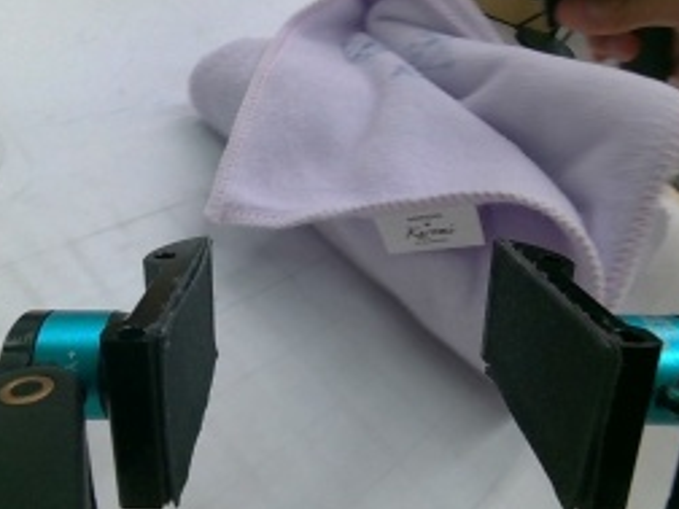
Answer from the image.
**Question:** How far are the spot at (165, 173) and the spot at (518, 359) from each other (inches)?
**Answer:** 6.7 inches

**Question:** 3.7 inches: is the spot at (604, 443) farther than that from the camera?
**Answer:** No

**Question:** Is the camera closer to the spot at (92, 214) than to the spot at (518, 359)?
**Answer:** No

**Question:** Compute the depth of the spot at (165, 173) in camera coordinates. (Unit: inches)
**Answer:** 8.9 inches

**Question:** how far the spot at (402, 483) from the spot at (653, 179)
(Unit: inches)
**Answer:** 4.5 inches

